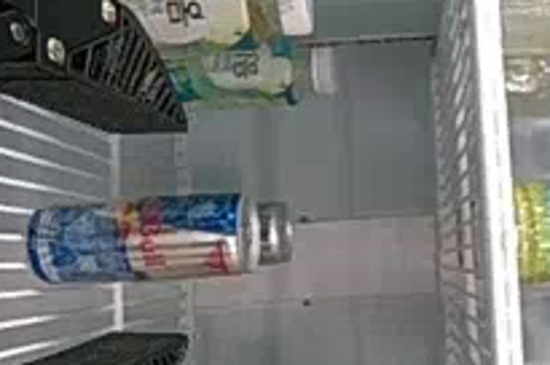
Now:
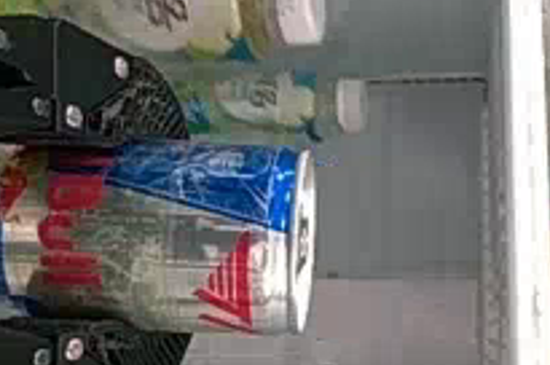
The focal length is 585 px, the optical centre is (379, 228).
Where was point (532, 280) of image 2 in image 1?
[501, 226]
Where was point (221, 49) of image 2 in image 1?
[230, 42]
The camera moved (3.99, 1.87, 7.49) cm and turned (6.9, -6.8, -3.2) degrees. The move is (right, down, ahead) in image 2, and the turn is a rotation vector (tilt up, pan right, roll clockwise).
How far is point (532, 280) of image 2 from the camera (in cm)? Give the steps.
In image 1: (501, 226)
Lens distortion: small
Without the rotation = (501, 226) rotated by (-6.9, 6.8, 3.2) degrees = (575, 307)
Shift in x = 575 - 532 = 43 px
Pixels from centre = 575 - 379 = 196 px
Depth = (focal length * move right - pixels from centre * move ahead) / shift = (585 * 3.99 - 196 * 7.49) / 43 = (2334.15 - 1468.04) / 43 = 866.11 / 43 = 20.1 cm
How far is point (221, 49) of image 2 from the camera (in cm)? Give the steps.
In image 1: (230, 42)
Lens distortion: small
Without the rotation = (230, 42) rotated by (-6.9, 6.8, 3.2) degrees = (314, 115)
Shift in x = 314 - 221 = 93 px
Pixels from centre = 314 - 379 = -65 px
Depth = (focal length * move right - pixels from centre * move ahead) / shift = (585 * 3.99 - (-65) * 7.49) / 93 = (2334.15 - (-486.85)) / 93 = 2821 / 93 = 30.3 cm
